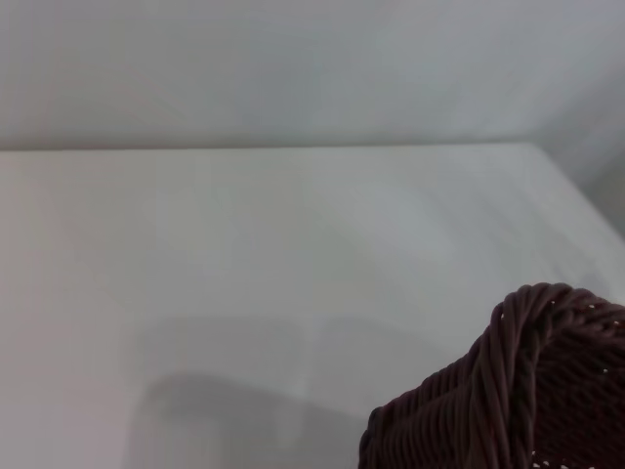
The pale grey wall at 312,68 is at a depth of 42.7 centimetres.
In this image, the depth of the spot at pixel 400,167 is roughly 54.1 centimetres.
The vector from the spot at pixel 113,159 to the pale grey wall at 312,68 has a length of 15.3 centimetres.
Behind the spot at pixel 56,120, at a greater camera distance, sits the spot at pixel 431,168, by 18.9 centimetres.
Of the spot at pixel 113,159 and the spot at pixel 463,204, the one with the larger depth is the spot at pixel 463,204.
